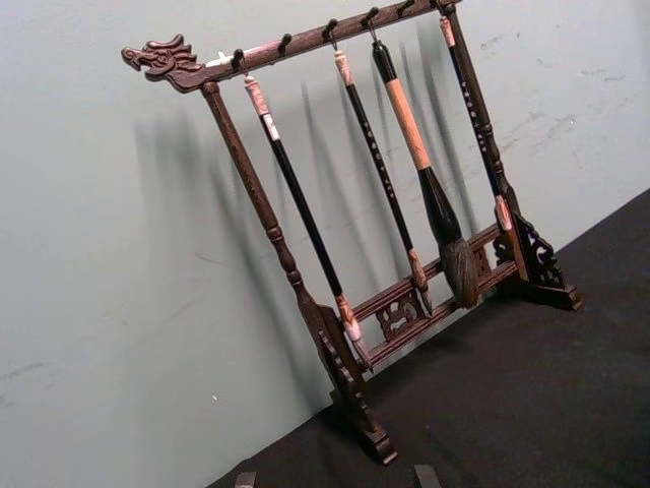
- Say how far the spot at pixel (x=80, y=319) is from the rack at pixel (x=385, y=299). Use a full sentence.
- The spot at pixel (x=80, y=319) and the rack at pixel (x=385, y=299) sit about 261 mm from each other.
- how far is it the spot at pixel (x=567, y=344) to the spot at pixel (x=255, y=383)
Use a full sentence.
- A string stretched from the spot at pixel (x=567, y=344) to the spot at pixel (x=255, y=383) would measure 297 mm.
- Estimate the true distance between the spot at pixel (x=54, y=455) and the spot at pixel (x=633, y=35). Use a full sentence.
- From the spot at pixel (x=54, y=455) to the spot at pixel (x=633, y=35) it is 764 mm.
- Tell me which of the rack at pixel (x=385, y=299) and the spot at pixel (x=633, y=35) sits nearer to the lens. Use a full sentence.
- The rack at pixel (x=385, y=299) and the spot at pixel (x=633, y=35) differ in depth, and the closer of them is the rack at pixel (x=385, y=299).
- Range to the spot at pixel (x=209, y=259)? Use a full sentence.
- Along the camera's viewing axis, the spot at pixel (x=209, y=259) is 366 mm out.
- Guess how far the spot at pixel (x=80, y=319) is from the lens. Tell me briefly.
- The spot at pixel (x=80, y=319) sits 340 mm from the camera.
- What distance separates the spot at pixel (x=567, y=344) from the camera? Use a full sentence.
- The distance from the camera to the spot at pixel (x=567, y=344) is 361 mm.
- Could you tell me how far apart the spot at pixel (x=495, y=35) and the spot at pixel (x=209, y=259) really are? Use a full sentence.
- The actual distance between the spot at pixel (x=495, y=35) and the spot at pixel (x=209, y=259) is close to 372 mm.
